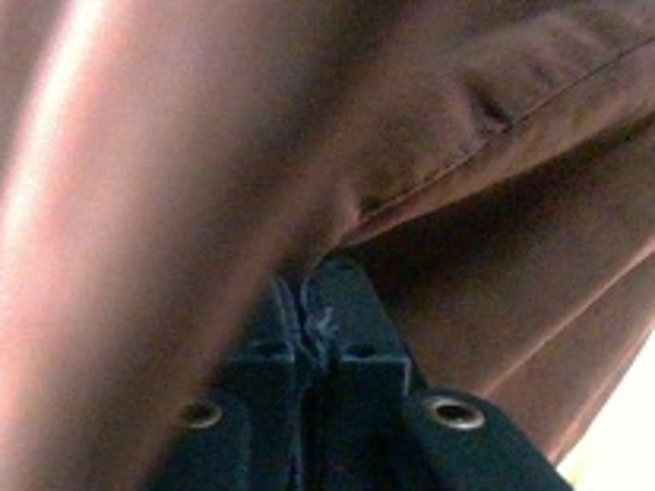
Operator: When you look at this photo, can you tell me which of the two, point [381, 416] or point [599, 264], is positioned farther away from the camera that took it?
Robot: point [599, 264]
Operator: Please tell me the depth of point [495, 210] as seen from the camera.
Robot: 13.3 cm
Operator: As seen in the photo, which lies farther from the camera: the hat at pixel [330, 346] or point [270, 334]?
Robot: I can't spot any hat.
Operator: distance from camera to the brown fabric at pixel [558, 213]?
Robot: 13.4 cm
